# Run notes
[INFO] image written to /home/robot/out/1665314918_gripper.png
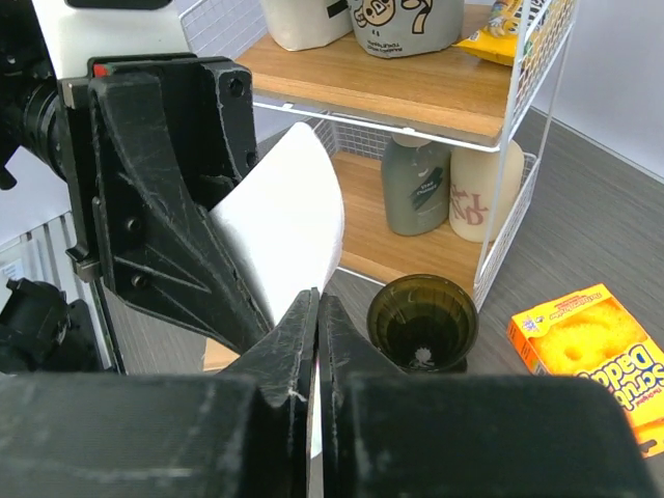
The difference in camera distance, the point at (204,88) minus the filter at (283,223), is forty-three millimetres.
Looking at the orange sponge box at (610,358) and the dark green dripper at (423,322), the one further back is the dark green dripper.
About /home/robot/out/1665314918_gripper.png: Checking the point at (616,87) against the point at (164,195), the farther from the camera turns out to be the point at (616,87).
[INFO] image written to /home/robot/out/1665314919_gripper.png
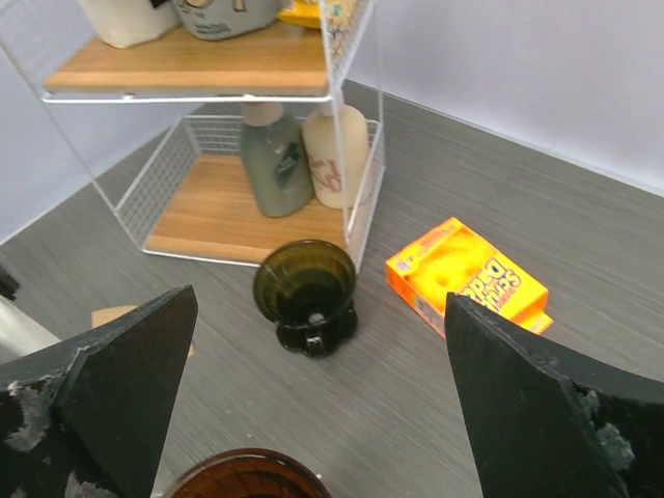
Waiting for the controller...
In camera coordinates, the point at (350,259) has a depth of four hundred fifty-eight millimetres.
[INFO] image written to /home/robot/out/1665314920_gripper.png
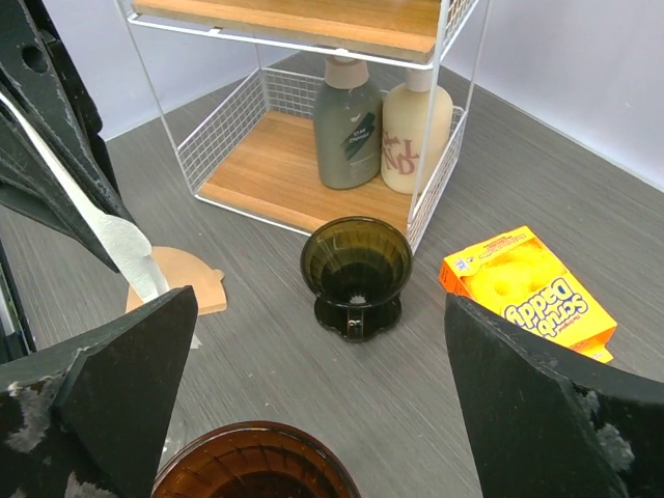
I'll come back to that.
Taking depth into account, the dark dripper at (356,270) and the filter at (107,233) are three hundred forty millimetres apart.
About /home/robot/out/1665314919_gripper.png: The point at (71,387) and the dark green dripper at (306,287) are four hundred thirty millimetres apart.
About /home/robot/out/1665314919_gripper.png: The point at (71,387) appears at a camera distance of seventy-eight millimetres.
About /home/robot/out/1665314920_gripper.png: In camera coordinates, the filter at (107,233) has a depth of one hundred sixty-three millimetres.
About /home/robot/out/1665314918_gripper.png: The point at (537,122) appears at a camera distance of six hundred eighty-nine millimetres.
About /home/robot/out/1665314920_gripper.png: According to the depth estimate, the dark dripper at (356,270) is four hundred eighty-four millimetres from the camera.
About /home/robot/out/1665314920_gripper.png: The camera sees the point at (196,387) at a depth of four hundred forty-four millimetres.
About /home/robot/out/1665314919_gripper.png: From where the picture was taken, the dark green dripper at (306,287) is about five hundred seven millimetres away.
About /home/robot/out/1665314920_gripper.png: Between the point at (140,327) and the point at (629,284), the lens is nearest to the point at (140,327).
